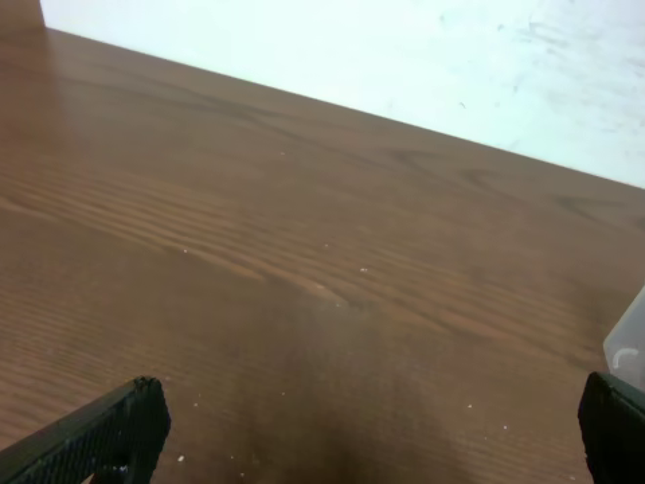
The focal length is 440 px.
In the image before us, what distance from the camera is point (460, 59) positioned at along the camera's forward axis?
0.51m

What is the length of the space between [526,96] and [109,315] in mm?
502

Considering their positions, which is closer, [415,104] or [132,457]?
[132,457]

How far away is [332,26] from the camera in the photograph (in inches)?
20.99

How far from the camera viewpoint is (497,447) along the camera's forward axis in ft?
0.79

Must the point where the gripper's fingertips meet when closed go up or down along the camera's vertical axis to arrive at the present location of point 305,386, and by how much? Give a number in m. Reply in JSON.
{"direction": "down", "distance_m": 0.050}

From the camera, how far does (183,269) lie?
0.32 m

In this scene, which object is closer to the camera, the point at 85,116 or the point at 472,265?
the point at 472,265

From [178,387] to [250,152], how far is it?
0.893 feet

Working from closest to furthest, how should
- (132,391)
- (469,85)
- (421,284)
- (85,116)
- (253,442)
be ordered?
(132,391)
(253,442)
(421,284)
(85,116)
(469,85)

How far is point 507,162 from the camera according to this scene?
1.781 feet

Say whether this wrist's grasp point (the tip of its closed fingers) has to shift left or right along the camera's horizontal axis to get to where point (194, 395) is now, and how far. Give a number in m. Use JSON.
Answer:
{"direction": "left", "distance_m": 0.078}

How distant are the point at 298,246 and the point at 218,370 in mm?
126

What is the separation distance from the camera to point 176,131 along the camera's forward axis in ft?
1.54

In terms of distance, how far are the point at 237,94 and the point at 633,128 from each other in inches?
19.63

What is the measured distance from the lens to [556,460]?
236mm

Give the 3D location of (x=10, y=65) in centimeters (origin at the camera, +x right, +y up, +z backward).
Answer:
(-35.1, 20.0, -52.8)

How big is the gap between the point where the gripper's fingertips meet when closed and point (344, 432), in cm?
15.9

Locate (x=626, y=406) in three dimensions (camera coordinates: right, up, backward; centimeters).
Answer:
(5.2, -2.8, -6.9)

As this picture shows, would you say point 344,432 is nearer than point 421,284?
Yes

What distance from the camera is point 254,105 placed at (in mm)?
550

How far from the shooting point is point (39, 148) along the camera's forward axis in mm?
406

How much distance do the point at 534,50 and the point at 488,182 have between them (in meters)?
0.16

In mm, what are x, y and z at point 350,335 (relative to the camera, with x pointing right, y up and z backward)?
(19, -62, -290)

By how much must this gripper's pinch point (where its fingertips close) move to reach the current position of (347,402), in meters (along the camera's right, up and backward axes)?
(0.006, -0.059, -0.157)

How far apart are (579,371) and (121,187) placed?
385 millimetres

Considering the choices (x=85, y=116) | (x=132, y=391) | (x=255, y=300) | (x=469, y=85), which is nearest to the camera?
(x=132, y=391)
